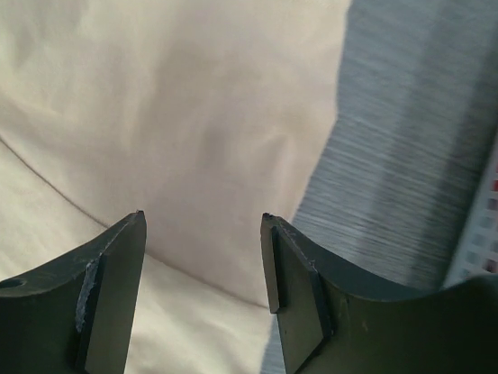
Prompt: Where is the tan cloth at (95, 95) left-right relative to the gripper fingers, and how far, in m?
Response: left by 0.051m

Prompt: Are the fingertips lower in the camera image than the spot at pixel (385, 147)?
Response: yes

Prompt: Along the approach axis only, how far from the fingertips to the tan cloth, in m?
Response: 0.053m

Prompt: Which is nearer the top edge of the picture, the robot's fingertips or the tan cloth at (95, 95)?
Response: the tan cloth at (95, 95)

